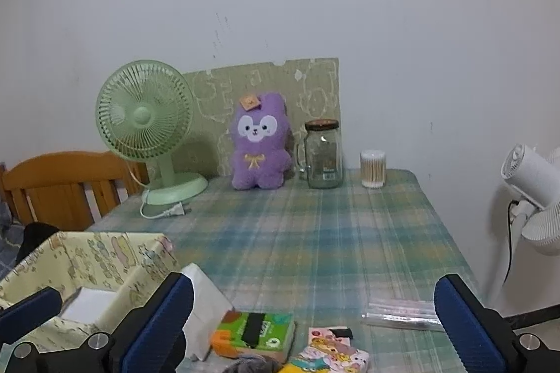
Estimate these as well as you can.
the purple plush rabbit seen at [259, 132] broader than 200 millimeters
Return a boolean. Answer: False
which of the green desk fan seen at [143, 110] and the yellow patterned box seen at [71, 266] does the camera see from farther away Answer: The green desk fan.
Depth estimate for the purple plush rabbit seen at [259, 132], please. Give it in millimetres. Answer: 658 millimeters.
